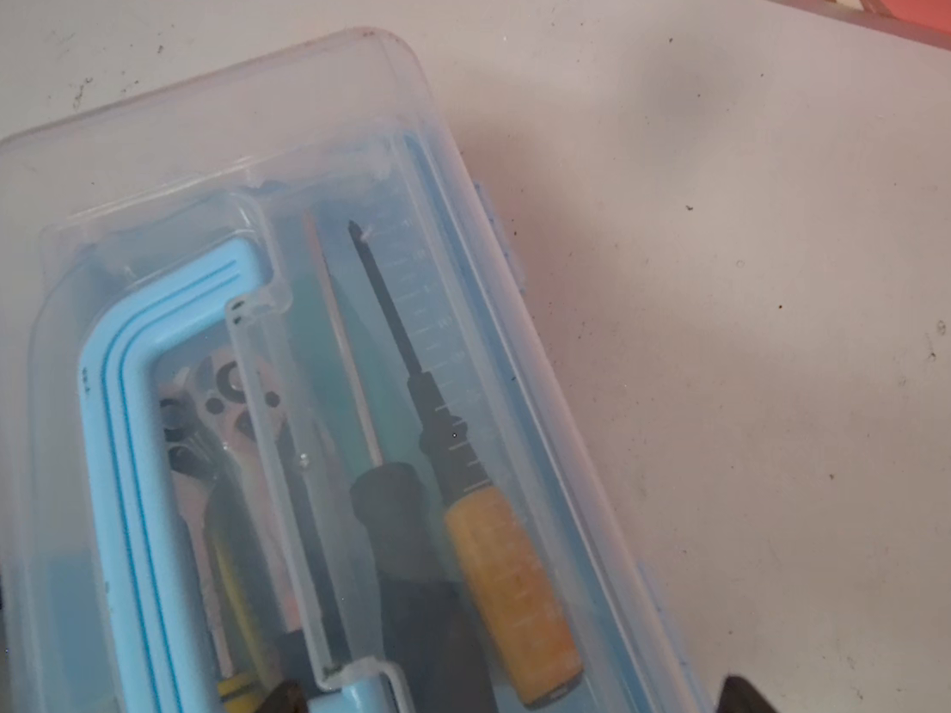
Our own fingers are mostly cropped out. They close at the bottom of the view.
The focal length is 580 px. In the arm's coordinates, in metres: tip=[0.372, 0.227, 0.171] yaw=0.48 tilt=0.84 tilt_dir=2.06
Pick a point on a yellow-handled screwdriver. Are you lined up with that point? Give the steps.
Yellow-handled screwdriver: pixel (509, 582)
Going straight down, the gripper lands at: (498, 677)
Error right in the image: about 0.003 m
Error up in the image: about 0.022 m
Image right, in the arm's axes = (cos(yaw), sin(yaw)) = (cos(0.48), sin(0.48)) = (0.887, 0.462)
Image up, in the arm's axes = (-sin(yaw), cos(yaw)) = (-0.462, 0.887)
Move = error right * image right + error up * image up = 0.003 * (0.887, 0.462) + 0.022 * (-0.462, 0.887) = (-0.008, 0.021) m
Target = tip + move = (0.372, 0.227) + (-0.008, 0.021) = (0.364, 0.248) m
Length of the move = sqrt((-0.008)^2 + 0.021^2) = 0.022 m
Lined up (within 0.02 m)? 0.022 >= 0.02, so no
